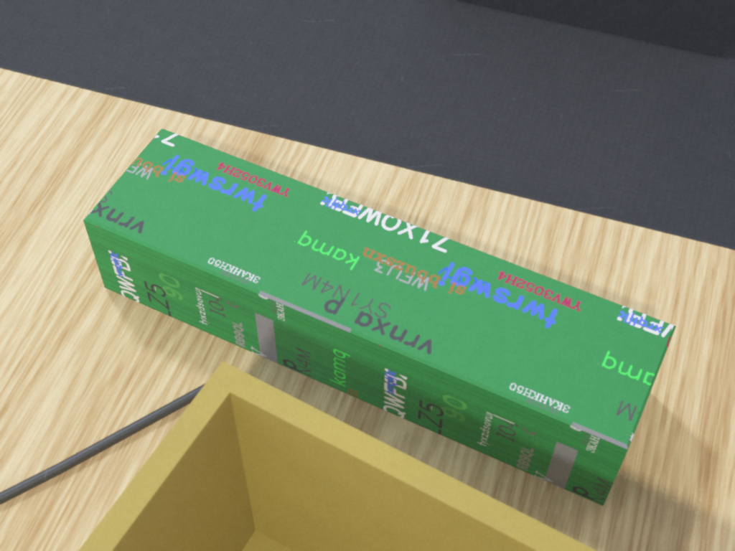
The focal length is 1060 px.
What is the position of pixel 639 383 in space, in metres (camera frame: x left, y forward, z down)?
(-0.076, 0.300, 0.030)

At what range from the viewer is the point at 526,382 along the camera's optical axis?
29.9cm

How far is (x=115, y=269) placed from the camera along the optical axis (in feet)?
1.145

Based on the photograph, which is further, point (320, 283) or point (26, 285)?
point (26, 285)

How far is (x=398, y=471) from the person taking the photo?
0.234m

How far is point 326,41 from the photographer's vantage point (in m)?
1.619

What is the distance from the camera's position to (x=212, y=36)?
162.2 cm

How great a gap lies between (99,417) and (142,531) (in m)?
0.107

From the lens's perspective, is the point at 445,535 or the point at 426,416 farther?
the point at 426,416

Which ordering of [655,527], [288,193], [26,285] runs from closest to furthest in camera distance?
[655,527] → [288,193] → [26,285]

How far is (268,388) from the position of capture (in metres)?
0.247

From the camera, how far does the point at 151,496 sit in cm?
23.0

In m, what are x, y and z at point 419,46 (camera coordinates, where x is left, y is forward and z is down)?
(-0.079, 1.613, -0.346)

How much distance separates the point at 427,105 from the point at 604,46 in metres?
0.302

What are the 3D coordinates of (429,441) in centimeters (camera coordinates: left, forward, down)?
(-1.9, 33.0, 5.2)

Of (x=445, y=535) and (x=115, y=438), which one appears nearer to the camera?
(x=445, y=535)

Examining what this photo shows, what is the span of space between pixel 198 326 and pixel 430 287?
8.3 cm

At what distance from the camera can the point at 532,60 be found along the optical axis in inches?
62.89

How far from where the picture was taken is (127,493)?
9.07 inches

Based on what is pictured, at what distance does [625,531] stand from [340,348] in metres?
0.100

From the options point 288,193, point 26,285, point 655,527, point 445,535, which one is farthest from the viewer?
point 26,285

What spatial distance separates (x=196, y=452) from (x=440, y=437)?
0.108 meters
